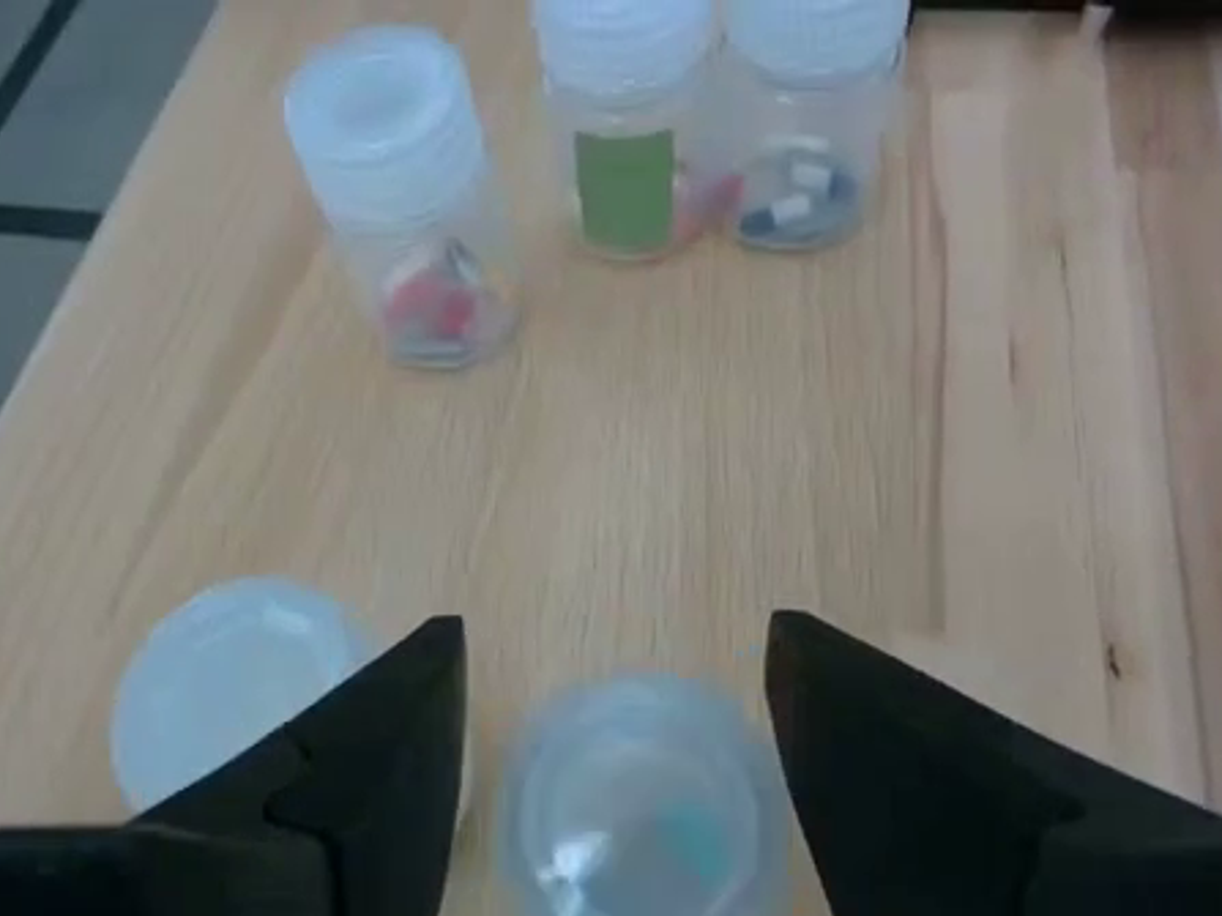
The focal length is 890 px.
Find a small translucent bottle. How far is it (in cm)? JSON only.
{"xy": [381, 121], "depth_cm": 15.7}
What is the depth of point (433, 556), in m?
0.184
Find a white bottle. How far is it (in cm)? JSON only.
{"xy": [624, 50], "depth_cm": 16.2}
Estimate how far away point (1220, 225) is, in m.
0.373
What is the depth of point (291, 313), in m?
0.220
